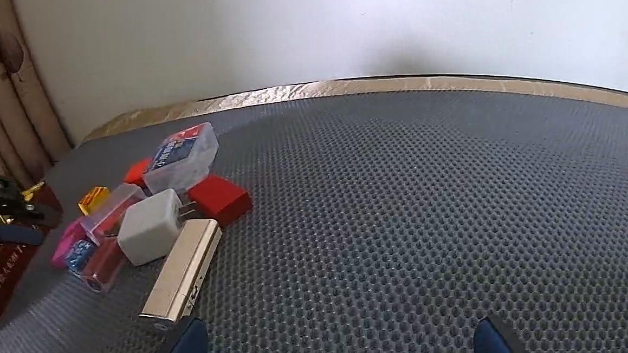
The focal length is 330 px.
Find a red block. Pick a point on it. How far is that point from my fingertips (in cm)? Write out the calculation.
Where the fingertips would meet: at (342, 312), depth ≈ 12.9 cm
Red block: at (220, 200), depth ≈ 24.8 cm
Forward = object depth - fingertip depth = 24.8 - 12.9 = 11.9 cm
Right of the fingertips ≈ -9.4 cm
Down from the fingertips ≈ -5.3 cm
Straight-line distance = √(forward² + right² + down²) = √(11.9² + (-9.4)² + (-5.3)²) = 16.1 cm
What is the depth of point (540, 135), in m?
0.249
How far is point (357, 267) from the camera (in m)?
0.189
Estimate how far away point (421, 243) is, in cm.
19.2
